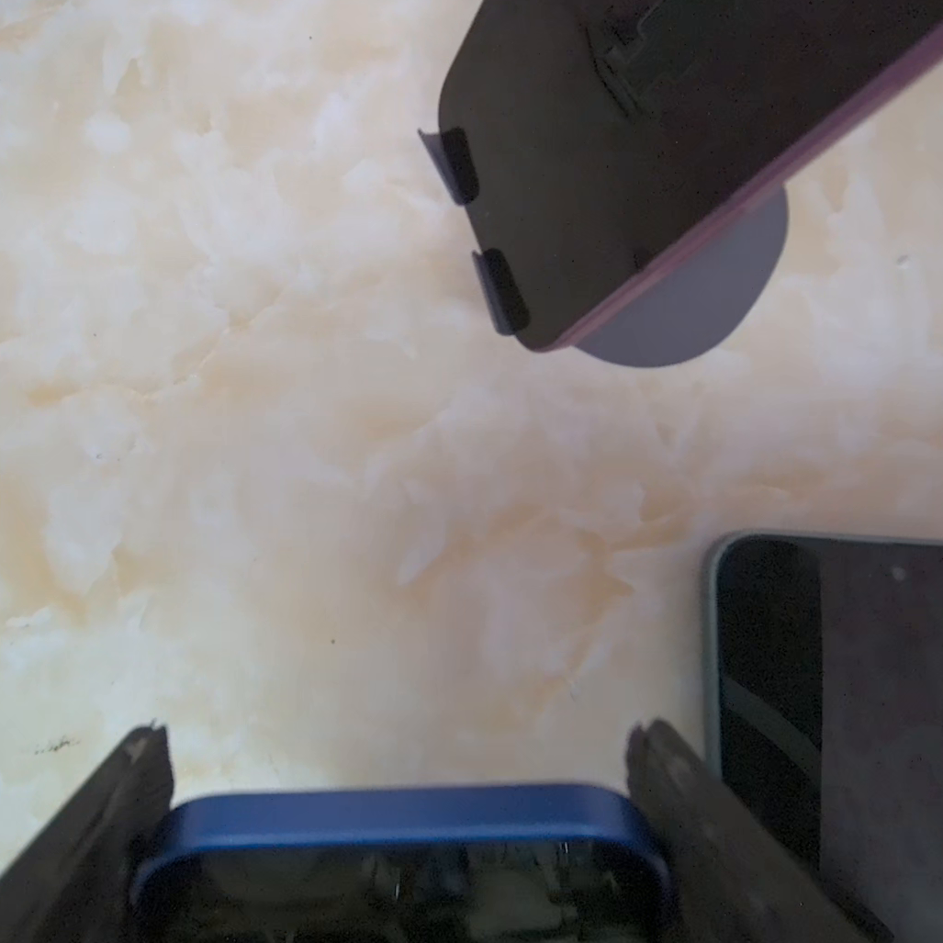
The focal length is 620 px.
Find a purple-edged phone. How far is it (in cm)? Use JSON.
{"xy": [719, 5], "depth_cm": 9.0}
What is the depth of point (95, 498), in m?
0.182
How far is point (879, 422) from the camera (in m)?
0.165
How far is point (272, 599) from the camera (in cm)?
17.1
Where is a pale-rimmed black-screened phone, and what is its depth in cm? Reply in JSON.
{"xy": [878, 746], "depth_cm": 14.3}
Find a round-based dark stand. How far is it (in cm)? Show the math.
Location: (694, 307)
Endpoints: (620, 365), (786, 236)
Size in the image = sqrt((786 - 620)^2 + (365 - 236)^2) = 210 px
Actual size ≈ 6.0 cm
Depth = focal length * actual size / size in the image = 620 * 6.0 / 210 = 17.7 cm
